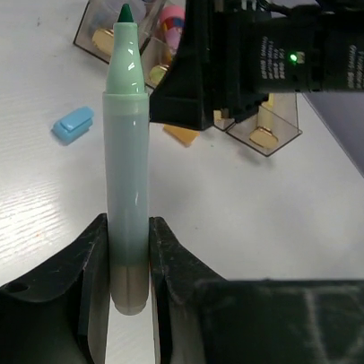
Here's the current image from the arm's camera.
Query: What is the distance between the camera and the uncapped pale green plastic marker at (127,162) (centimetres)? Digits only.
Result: 10.6
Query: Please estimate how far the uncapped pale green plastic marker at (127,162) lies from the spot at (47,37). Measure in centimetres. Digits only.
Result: 37.1
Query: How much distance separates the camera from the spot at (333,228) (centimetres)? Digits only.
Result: 53.2
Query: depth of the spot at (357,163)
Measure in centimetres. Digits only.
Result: 71.6
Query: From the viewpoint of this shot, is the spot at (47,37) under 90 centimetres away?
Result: yes
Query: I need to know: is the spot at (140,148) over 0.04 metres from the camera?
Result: yes
